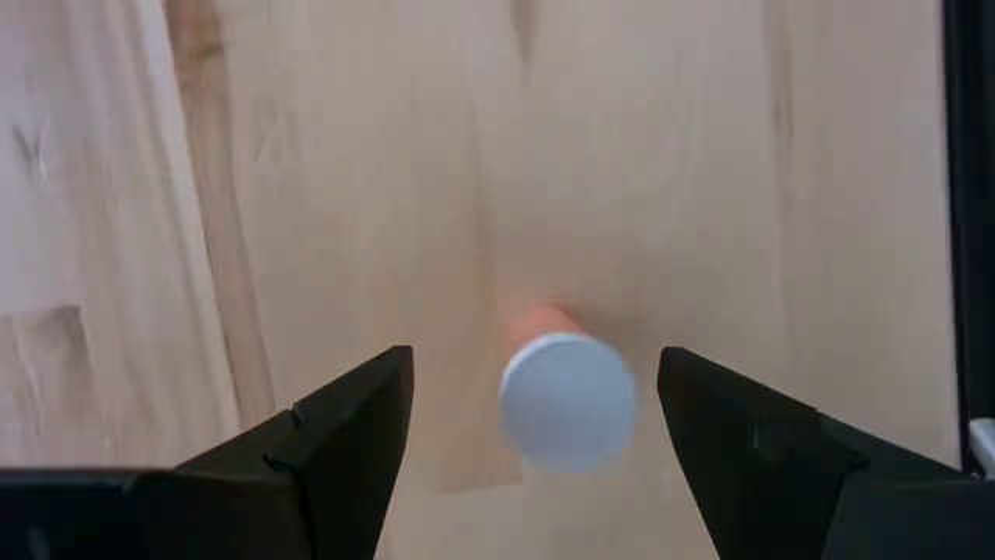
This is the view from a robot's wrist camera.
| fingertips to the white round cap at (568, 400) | 0.014 meters |
